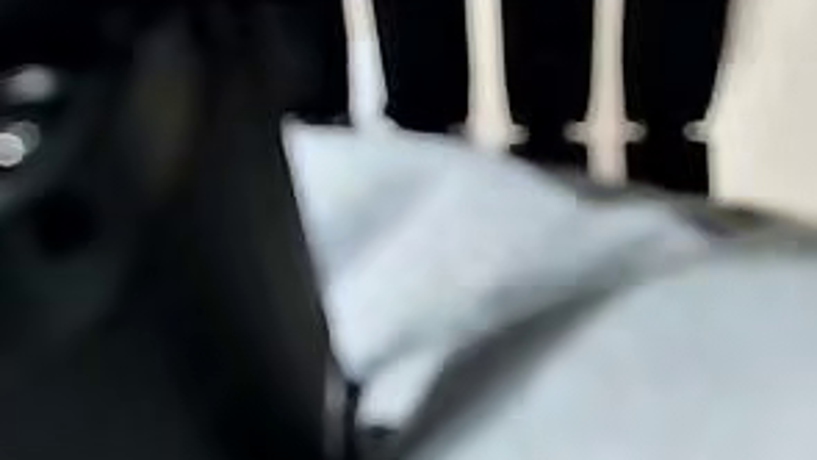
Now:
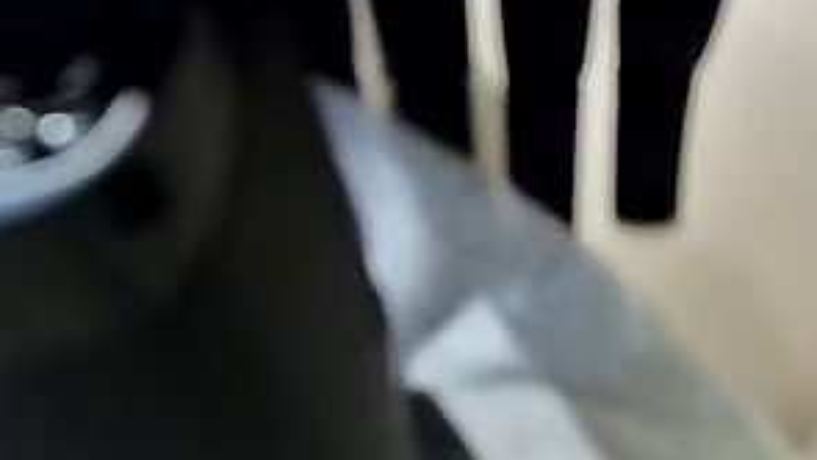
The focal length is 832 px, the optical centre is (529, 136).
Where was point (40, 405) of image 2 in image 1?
on the gripper
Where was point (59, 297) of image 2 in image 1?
on the gripper
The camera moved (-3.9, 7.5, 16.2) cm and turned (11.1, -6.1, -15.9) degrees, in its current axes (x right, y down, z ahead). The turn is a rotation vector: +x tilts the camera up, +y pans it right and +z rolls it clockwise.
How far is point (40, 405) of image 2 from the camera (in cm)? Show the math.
Same point in image 1: it moves with the camera, so can't triangulate
Depth ≈ 6.2 cm
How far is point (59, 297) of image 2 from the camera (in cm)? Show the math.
Same point in image 1: it moves with the camera, so can't triangulate
Depth ≈ 5.6 cm
